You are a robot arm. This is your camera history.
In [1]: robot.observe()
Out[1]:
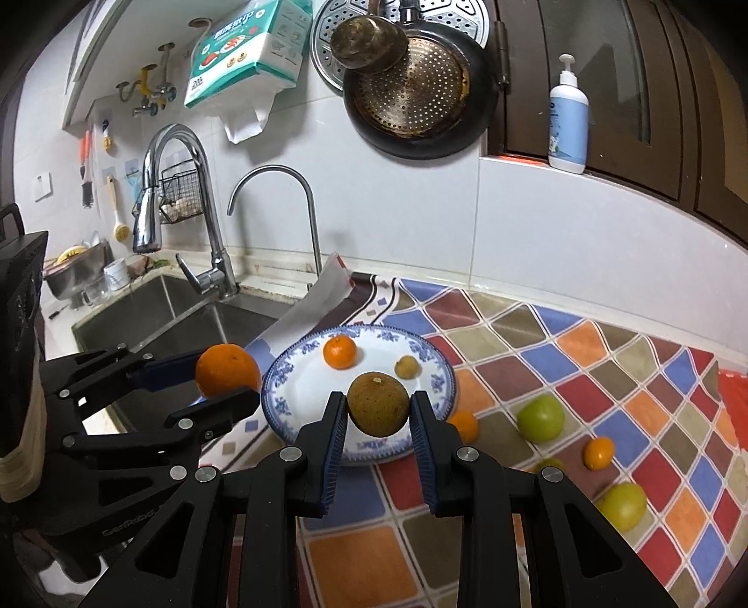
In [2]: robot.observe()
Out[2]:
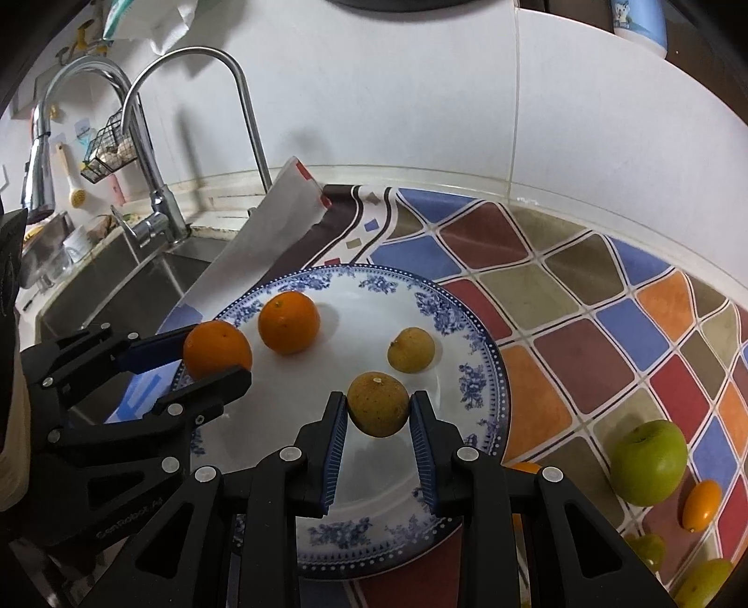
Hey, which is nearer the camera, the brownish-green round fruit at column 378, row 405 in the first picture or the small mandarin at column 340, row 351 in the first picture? the brownish-green round fruit
